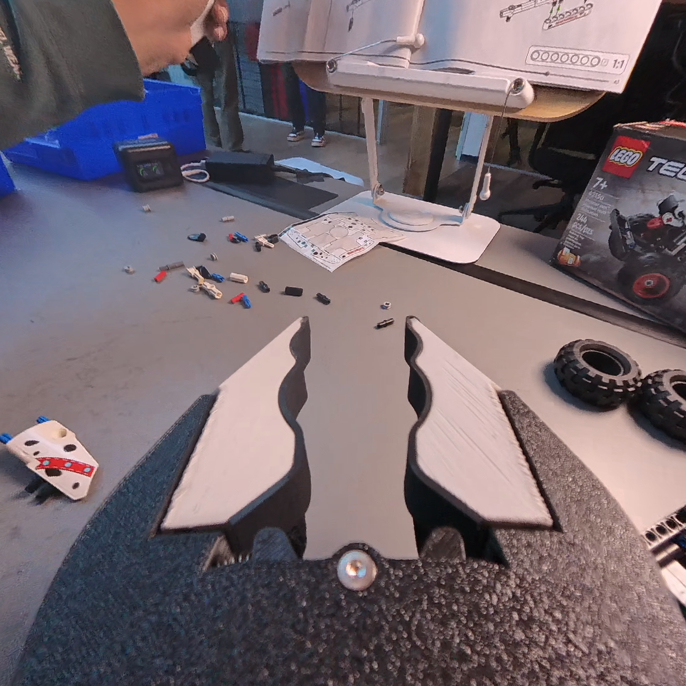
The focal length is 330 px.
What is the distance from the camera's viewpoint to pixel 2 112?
0.857 ft

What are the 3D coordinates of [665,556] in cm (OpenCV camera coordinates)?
(15.1, 10.0, 14.5)

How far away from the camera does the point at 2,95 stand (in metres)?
0.26

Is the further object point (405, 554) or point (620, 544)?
point (405, 554)

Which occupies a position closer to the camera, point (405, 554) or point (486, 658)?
point (486, 658)

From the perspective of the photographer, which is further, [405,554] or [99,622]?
[405,554]

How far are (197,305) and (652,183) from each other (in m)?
0.43

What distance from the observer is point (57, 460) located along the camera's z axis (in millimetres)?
191

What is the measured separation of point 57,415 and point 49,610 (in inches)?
8.80

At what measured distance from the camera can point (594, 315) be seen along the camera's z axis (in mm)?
324

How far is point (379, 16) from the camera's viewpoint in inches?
13.46

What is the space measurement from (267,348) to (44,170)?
716mm

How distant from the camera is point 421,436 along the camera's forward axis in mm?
78

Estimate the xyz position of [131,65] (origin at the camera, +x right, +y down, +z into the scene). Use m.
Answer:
(-0.175, -0.231, 0.298)

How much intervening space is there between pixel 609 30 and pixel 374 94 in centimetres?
21.0

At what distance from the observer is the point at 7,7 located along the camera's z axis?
0.24 metres

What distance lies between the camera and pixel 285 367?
10.4cm

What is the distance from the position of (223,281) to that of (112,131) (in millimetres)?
417

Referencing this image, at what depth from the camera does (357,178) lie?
4.611 feet

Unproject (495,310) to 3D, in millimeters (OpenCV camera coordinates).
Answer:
(152, -32, 325)

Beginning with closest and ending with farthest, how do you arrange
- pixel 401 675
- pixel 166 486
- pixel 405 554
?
pixel 401 675 → pixel 166 486 → pixel 405 554

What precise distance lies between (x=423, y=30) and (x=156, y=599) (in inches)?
17.90

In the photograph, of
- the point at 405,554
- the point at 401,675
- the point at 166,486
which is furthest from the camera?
the point at 405,554
